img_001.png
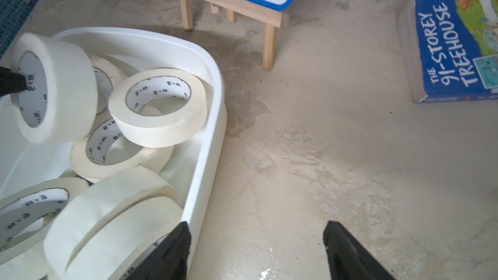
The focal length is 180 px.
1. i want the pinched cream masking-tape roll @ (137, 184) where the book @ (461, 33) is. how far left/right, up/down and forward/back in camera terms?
right by 388 millimetres / up by 169 millimetres / forward by 46 millimetres
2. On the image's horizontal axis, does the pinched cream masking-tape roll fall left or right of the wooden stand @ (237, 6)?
left
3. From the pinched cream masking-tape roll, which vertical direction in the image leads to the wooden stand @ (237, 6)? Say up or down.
up
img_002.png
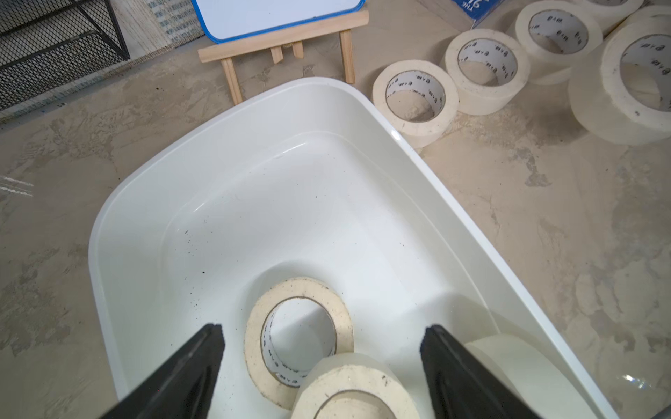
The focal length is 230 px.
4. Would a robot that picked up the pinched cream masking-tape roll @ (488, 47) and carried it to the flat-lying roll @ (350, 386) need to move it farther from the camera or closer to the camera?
closer
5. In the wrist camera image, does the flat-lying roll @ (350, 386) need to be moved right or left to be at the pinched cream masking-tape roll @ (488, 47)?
right
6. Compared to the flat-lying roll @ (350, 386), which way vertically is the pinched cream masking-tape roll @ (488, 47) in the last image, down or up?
up
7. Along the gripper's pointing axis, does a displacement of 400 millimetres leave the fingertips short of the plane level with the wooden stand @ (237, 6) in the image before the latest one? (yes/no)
no
